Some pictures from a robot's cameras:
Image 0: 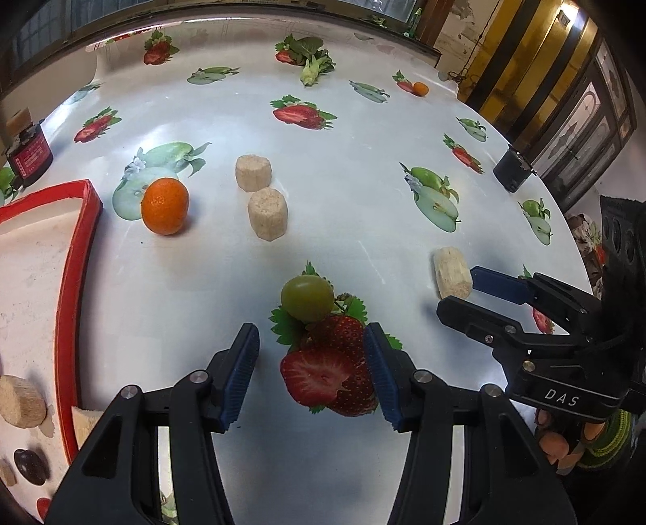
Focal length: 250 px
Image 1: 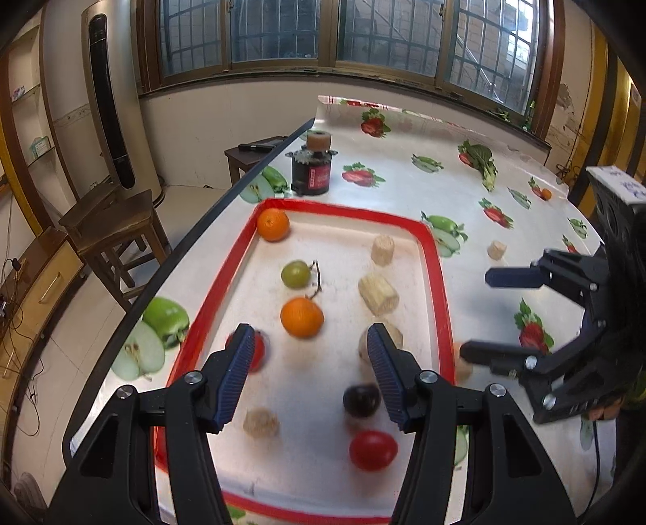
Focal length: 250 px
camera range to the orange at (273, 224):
27.1cm
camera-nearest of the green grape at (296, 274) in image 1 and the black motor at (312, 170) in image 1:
the green grape
